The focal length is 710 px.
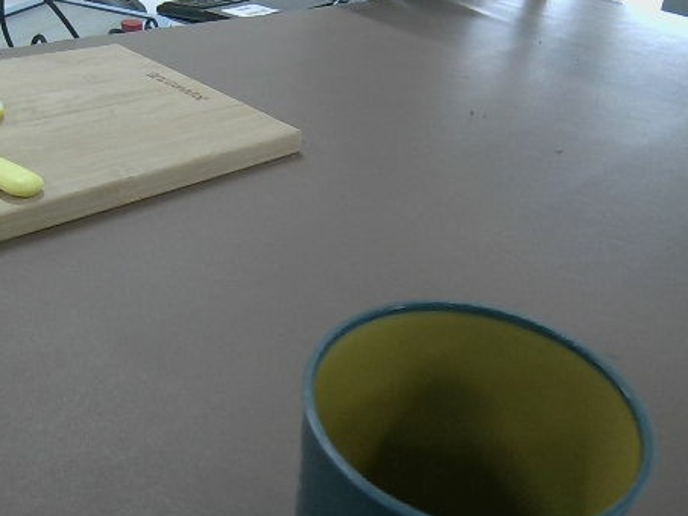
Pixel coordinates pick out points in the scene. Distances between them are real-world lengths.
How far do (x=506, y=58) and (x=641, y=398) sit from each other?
1.935ft

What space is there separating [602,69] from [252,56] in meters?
0.41

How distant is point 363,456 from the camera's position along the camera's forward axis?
0.660ft

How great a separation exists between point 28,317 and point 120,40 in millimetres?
472

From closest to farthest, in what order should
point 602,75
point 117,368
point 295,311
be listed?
point 117,368 → point 295,311 → point 602,75

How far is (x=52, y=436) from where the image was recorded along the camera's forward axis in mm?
263

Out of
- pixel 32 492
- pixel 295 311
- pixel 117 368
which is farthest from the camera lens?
pixel 295 311

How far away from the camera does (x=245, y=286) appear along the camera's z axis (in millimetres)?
365

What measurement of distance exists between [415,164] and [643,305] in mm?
202

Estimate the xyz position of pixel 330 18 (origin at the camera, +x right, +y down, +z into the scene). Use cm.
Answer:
(-1.7, -30.0, 90.3)

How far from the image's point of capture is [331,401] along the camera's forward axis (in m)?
0.18

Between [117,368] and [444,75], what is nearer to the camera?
[117,368]

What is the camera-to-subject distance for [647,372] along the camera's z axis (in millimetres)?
343

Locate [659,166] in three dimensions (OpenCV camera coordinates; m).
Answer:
(0.259, -0.075, 0.588)

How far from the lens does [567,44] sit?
3.049 feet

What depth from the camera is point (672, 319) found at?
0.39 m

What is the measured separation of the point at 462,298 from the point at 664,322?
110 mm

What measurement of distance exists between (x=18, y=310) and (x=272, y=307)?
0.12 m

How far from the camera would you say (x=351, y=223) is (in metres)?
0.44

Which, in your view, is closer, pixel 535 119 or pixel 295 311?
pixel 295 311

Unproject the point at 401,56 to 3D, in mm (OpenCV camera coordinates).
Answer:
(63, -220, 787)

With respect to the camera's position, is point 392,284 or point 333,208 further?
point 333,208

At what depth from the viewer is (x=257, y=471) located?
260 mm
